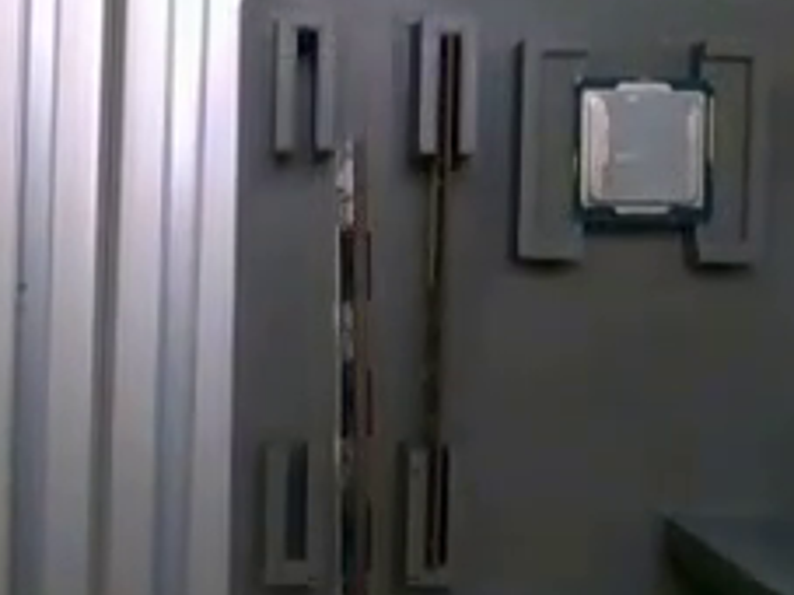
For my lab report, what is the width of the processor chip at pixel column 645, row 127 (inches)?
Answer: Around 1.3 in
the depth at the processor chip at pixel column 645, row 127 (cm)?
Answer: Around 35.2 cm
